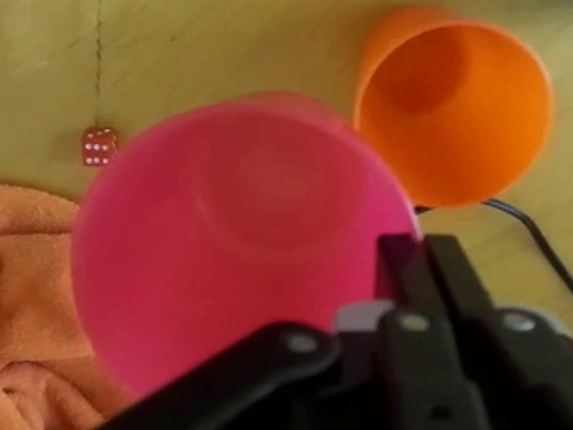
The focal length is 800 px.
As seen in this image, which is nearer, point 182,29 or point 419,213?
point 182,29

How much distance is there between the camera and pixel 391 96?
39.1 cm

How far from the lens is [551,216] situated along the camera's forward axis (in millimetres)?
424

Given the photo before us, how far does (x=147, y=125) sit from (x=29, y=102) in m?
0.06

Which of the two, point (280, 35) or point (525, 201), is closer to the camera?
point (280, 35)

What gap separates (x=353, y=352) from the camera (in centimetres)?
12.8

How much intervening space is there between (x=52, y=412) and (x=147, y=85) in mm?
190

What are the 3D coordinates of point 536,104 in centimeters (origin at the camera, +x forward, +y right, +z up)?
(33.1, 10.3, 4.6)

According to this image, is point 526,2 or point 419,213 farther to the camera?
point 419,213

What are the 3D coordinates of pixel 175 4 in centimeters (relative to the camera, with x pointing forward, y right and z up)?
(37.3, -5.3, 9.9)

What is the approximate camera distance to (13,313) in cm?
40.0

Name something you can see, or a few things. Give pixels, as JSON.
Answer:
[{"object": "red die", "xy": [100, 147]}]

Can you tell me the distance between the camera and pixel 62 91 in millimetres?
391

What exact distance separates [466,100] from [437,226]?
75mm

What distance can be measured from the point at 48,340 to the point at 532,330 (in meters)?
0.32

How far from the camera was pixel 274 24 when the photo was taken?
378 mm

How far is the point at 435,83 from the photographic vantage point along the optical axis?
388mm

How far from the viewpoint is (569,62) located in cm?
38.7
